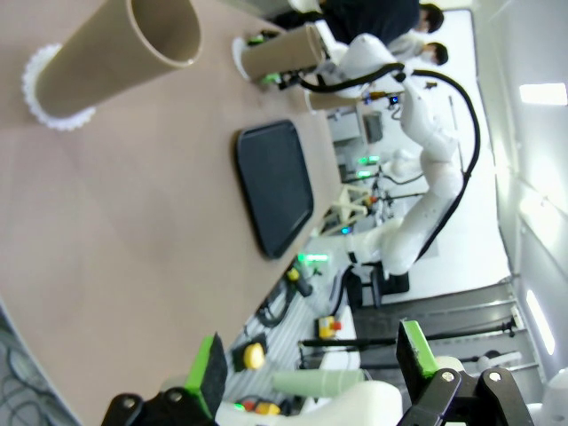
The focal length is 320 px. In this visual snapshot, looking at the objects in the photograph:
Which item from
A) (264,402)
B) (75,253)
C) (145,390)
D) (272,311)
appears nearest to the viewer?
(75,253)

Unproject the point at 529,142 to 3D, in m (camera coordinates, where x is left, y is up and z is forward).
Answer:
(-2.994, 0.922, 3.058)

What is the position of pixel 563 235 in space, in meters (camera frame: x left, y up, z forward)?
(-3.087, -0.194, 2.605)

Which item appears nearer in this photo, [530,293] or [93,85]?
[93,85]

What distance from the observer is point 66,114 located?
0.254m

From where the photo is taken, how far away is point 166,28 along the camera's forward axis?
241 mm

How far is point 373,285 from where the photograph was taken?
287.1 cm

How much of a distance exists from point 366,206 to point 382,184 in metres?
0.632

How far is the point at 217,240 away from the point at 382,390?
0.358 meters

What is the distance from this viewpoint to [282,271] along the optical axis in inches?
27.42

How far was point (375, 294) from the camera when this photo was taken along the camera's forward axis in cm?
288.8

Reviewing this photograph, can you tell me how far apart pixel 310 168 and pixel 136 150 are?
64.0 cm

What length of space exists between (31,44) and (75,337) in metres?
0.296

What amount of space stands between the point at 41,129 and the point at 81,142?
51mm

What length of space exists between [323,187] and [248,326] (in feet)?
1.644

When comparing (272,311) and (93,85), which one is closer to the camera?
(93,85)

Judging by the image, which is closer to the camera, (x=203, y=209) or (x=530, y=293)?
(x=203, y=209)

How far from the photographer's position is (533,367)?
112.10 inches

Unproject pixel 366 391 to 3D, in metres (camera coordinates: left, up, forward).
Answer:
(-0.131, -0.275, 0.451)

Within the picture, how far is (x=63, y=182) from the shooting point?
264 millimetres

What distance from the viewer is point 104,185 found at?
31.2cm

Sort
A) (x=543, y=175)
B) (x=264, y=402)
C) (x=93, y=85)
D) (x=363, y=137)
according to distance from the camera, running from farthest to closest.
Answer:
1. (x=543, y=175)
2. (x=363, y=137)
3. (x=264, y=402)
4. (x=93, y=85)

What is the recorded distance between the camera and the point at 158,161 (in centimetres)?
39.3
